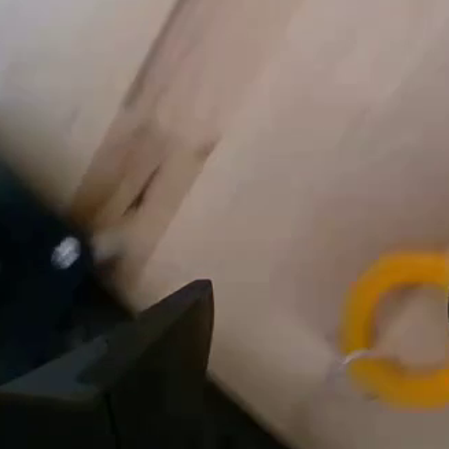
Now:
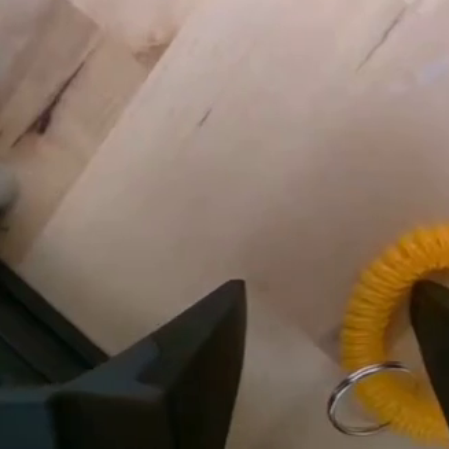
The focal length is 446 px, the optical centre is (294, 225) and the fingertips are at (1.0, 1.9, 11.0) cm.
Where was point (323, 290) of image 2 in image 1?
[328, 299]
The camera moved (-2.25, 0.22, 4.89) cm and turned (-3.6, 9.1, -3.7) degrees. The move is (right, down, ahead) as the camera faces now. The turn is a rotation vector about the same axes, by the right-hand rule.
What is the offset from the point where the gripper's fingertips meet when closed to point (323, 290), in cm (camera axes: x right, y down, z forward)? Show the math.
Match in image 1: (328, 299)
Lens distortion: small
With the camera's turn undone = (328, 299) rotated by (3.6, -9.1, 3.7) degrees = (253, 270)
Disparity in x = 253 − 323 = -70 px
Pixels from centre = 253 − 294 = -41 px
Depth = (focal length × move right − pixels from centre × move ahead) ÷ disparity = (446 × (-2.25) − (-41) × 4.89) ÷ (-70) = (-1003.5 − (-200.49)) ÷ (-70) = -803.01 ÷ (-70) = 11.5 cm
Right of the camera = (x − centre x) × depth ÷ focal length = (323 − 294) × 11.5 ÷ 446 = 0.7 cm
Down from the camera = (y − centre y) × depth ÷ focal length = (290 − 225) × 11.5 ÷ 446 = 1.7 cm
From the fingertips = (right, down, depth) − fingertips = (0.7, 1.7, 11.5) − (1.0, 1.9, 11.0) = (-0.3, -0.2, 0.5) cm
Would the fingertips close on that exact spot? maybe
